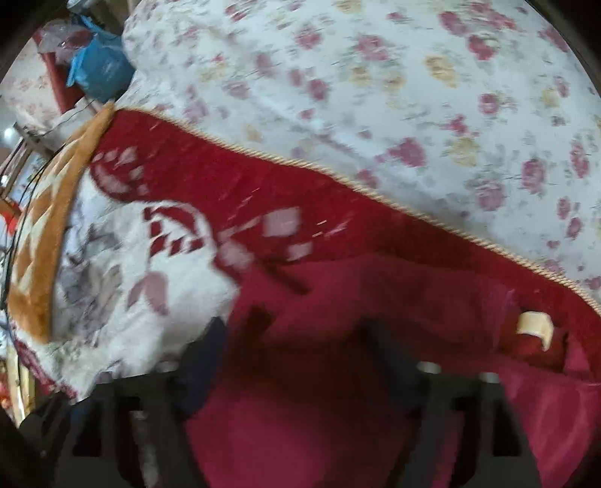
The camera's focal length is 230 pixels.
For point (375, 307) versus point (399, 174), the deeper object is point (399, 174).
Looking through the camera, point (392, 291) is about 130 mm away.
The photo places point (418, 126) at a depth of 140 mm.
